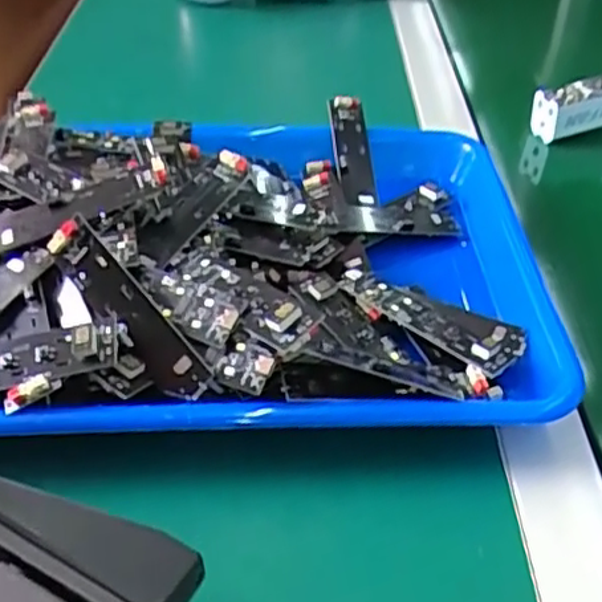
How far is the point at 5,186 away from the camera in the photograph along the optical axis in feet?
1.309

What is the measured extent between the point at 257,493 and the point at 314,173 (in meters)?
0.231

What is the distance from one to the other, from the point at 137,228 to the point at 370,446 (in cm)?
14.8

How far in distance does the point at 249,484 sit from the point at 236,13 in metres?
0.548

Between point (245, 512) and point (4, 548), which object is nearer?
point (4, 548)

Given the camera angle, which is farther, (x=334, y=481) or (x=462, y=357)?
(x=462, y=357)

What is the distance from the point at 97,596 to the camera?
205mm

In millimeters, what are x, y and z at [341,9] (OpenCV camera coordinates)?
(40, -289, 776)

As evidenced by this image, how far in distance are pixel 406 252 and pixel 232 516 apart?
200 millimetres

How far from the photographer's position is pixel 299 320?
311 mm

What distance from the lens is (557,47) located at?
1.338 meters

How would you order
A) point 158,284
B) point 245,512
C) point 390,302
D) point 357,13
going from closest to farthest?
point 245,512 < point 158,284 < point 390,302 < point 357,13

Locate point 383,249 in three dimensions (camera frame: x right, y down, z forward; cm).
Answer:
(4.7, -2.9, 44.1)

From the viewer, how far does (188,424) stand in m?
0.316

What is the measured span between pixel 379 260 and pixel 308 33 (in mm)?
437

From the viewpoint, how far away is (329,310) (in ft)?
1.233

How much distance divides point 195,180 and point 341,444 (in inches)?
5.84

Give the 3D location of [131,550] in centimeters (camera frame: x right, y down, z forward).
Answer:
(-4.5, 6.6, 21.2)

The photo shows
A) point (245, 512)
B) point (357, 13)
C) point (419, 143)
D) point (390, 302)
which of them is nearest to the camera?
point (245, 512)

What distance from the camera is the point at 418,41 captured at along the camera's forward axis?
0.923m

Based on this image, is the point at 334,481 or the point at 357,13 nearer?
the point at 334,481

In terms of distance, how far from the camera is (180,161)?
1.318 feet

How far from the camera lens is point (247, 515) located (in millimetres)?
303
